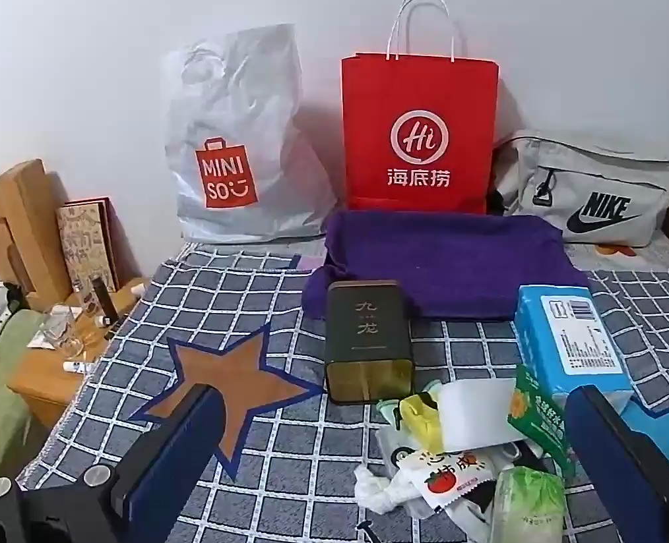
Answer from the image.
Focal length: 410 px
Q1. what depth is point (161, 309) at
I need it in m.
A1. 0.511 m

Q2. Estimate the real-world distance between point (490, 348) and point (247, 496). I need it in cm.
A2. 29.6 cm

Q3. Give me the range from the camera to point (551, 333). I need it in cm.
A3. 35.5 cm

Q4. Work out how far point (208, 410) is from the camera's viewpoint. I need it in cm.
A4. 10.1 cm

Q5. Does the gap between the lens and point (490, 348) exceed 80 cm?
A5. No

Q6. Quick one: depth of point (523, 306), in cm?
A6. 40.7 cm

